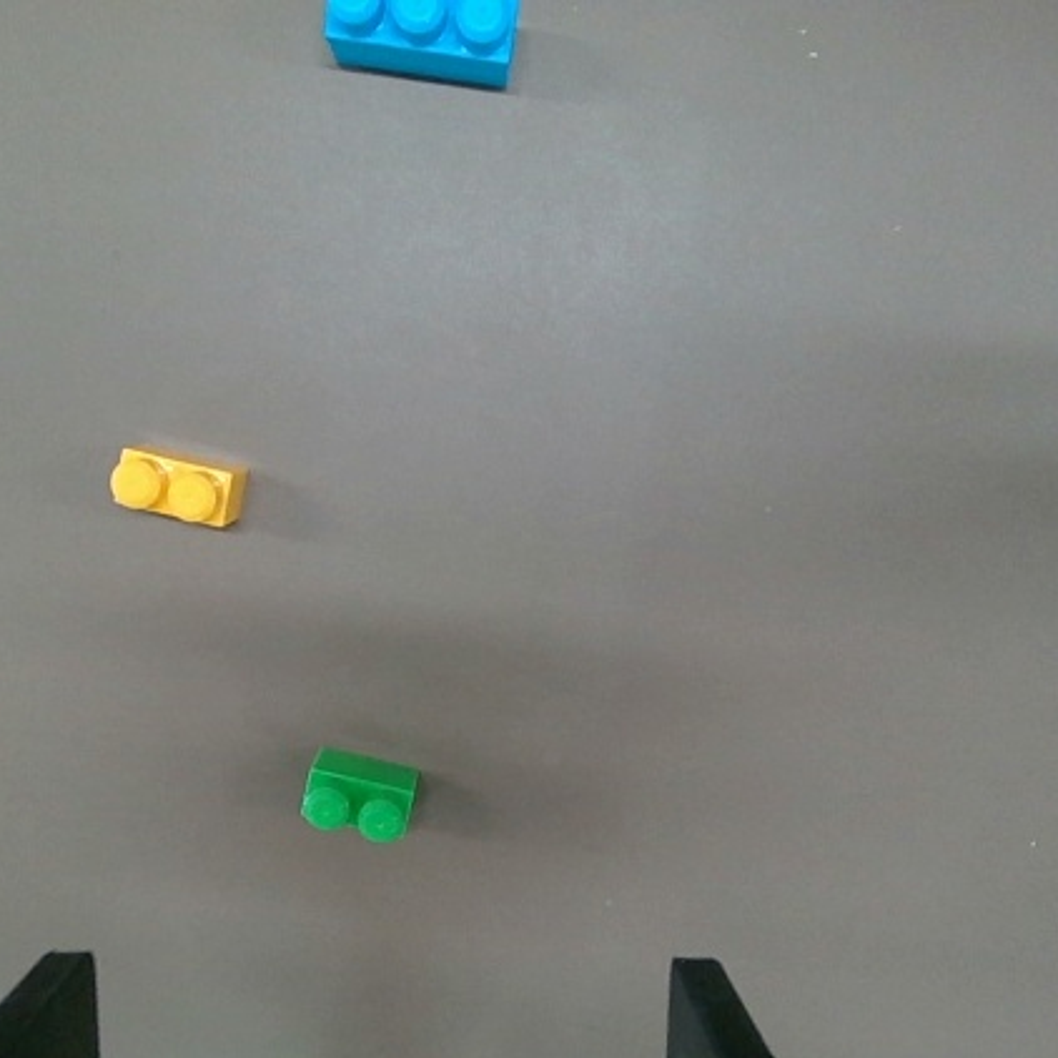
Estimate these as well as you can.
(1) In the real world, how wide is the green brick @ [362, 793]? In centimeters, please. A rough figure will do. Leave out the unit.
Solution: 4
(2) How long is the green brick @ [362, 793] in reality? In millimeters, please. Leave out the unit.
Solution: 63
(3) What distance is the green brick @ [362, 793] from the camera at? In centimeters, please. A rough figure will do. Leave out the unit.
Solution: 56
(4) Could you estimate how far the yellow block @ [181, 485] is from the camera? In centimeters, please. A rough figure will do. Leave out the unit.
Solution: 53
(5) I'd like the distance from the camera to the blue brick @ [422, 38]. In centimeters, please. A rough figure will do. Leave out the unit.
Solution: 48
